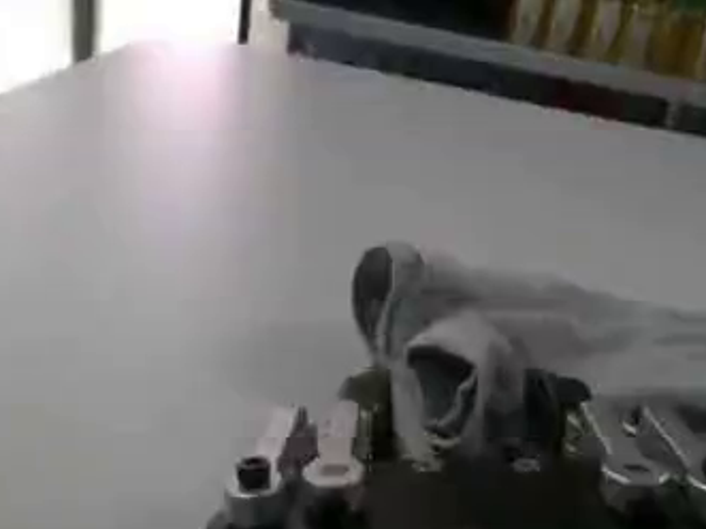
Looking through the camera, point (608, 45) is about 50.7 inches away.
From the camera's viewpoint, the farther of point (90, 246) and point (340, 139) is point (340, 139).
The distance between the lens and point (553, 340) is 9.4 inches.
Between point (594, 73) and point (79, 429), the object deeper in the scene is point (594, 73).
